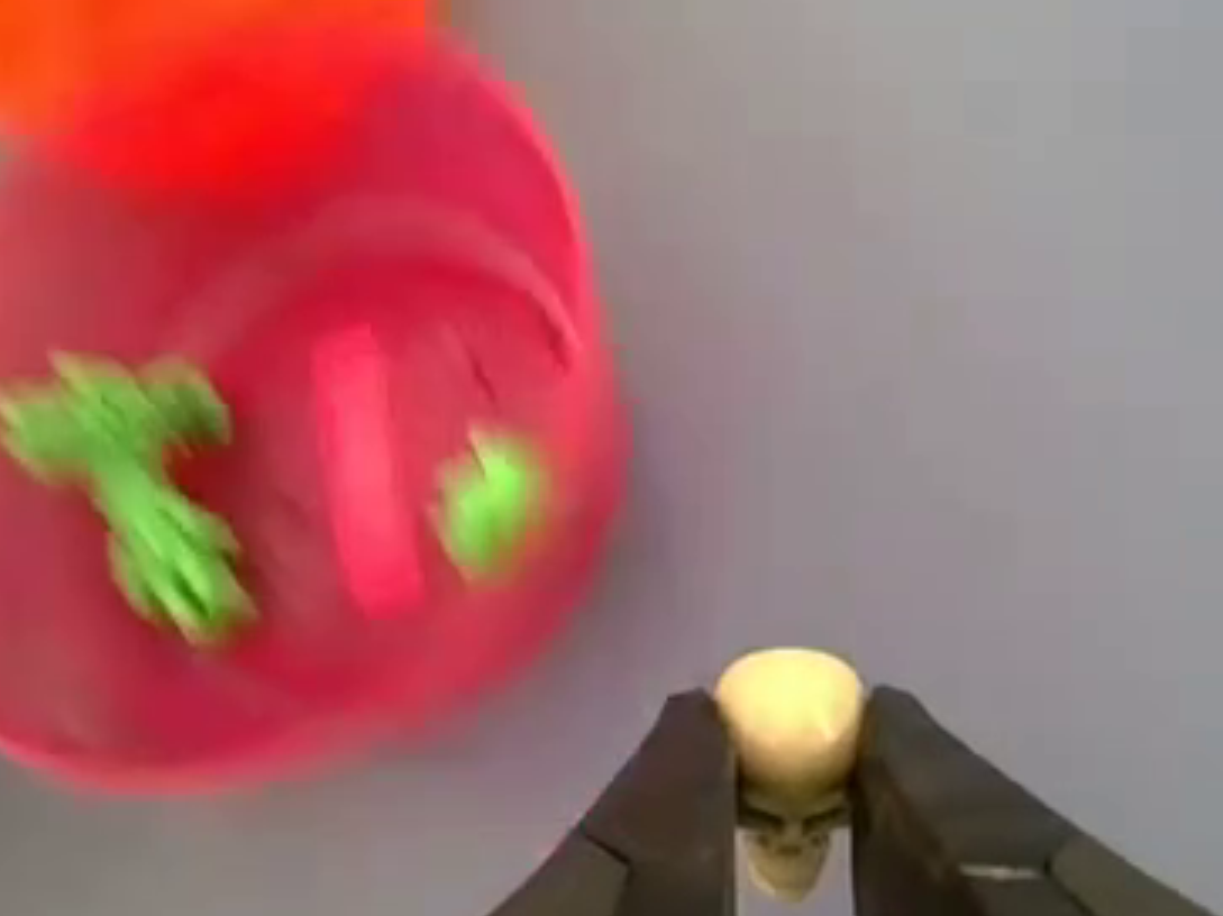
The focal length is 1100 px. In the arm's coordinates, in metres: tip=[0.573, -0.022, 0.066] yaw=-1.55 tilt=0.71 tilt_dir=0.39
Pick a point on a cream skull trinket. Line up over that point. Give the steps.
Cream skull trinket: at (790, 756)
Going straight down, the gripper lands at: (791, 761)
Error right in the image ≈ 0.002 m
Error up in the image ≈ -0.001 m
Image right, in the arm's axes = (cos(yaw), sin(yaw)) = (cos(-1.55), sin(-1.55)) = (0.021, -1.000)
Image up, in the arm's axes = (-sin(yaw), cos(yaw)) = (1.000, 0.021)
Move = error right · image right + error up · image up = 0.002 · (0.021, -1.000) + (-0.001) · (1.000, 0.021) = (-0.001, -0.002) m
Goal = tip + move = (0.573, -0.022) + (-0.001, -0.002) = (0.572, -0.024) m
Length of the move = √((-0.001)² + (-0.002)²) = 0.002 m
Lined up already (within 0.02 m)? 0.002 < 0.02, so yes
